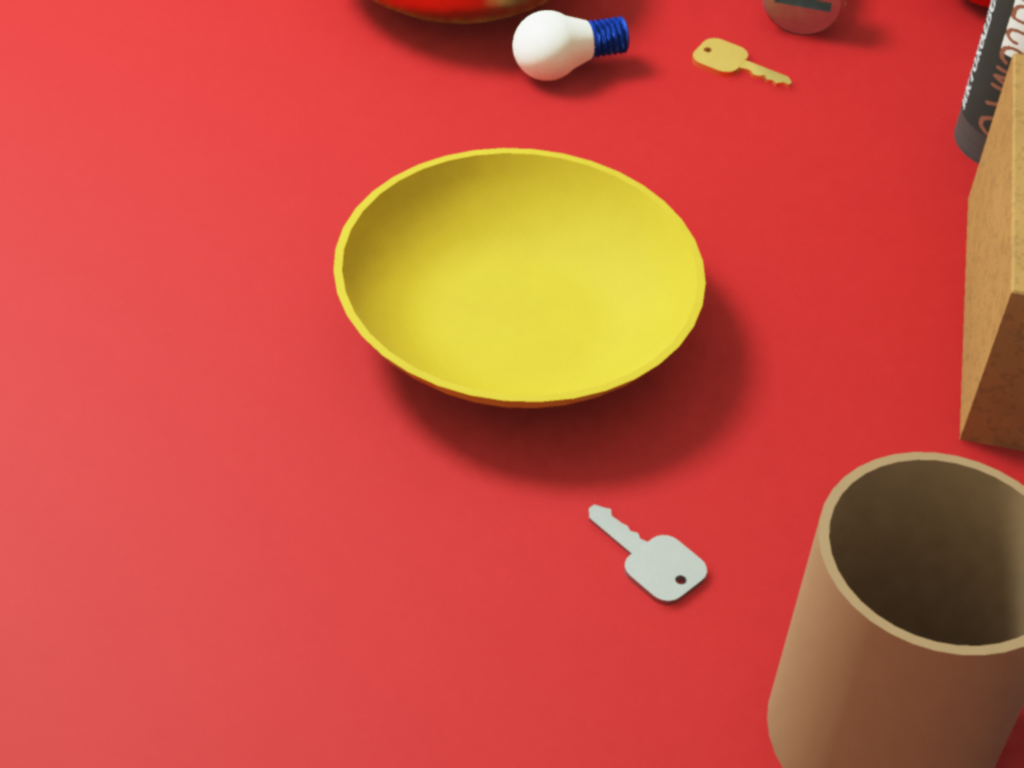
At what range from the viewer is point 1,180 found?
0.73 meters

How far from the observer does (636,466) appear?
2.099 ft

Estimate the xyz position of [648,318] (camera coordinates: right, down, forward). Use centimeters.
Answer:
(5.2, -2.5, 67.7)

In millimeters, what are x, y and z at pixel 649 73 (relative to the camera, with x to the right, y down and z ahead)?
(62, -140, 803)

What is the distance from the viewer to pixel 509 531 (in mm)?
616

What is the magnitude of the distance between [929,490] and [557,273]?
8.42 inches

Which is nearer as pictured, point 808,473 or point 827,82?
point 808,473

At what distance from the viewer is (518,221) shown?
2.340 feet

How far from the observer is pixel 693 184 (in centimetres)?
75.1

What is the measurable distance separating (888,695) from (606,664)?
112mm

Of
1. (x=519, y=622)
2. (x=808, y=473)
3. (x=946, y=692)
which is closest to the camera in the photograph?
(x=946, y=692)

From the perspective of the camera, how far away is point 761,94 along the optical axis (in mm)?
796

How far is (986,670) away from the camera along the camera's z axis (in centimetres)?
48.2

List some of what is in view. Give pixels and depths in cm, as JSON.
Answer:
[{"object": "bulb", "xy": [565, 43], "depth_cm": 77.5}]

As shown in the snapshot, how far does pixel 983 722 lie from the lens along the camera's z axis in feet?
1.65

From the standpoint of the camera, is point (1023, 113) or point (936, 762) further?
point (1023, 113)

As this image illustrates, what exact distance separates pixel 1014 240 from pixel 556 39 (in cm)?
24.0

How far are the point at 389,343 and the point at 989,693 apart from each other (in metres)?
0.26
